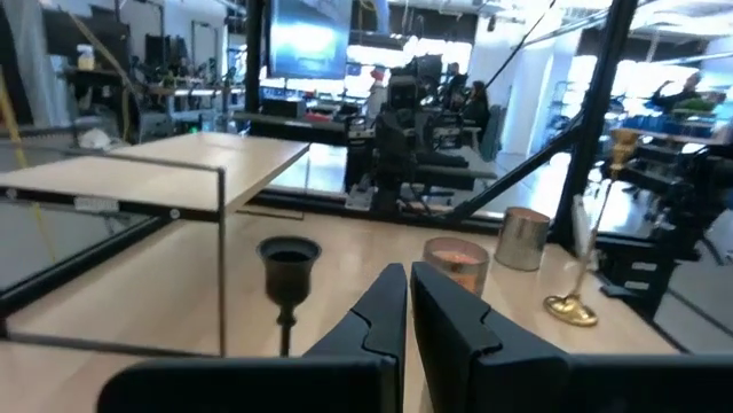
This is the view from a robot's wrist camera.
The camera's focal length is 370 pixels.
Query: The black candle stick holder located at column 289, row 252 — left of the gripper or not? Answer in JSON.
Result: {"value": true}
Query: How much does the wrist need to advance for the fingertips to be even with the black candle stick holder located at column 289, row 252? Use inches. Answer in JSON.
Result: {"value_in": 3.1}
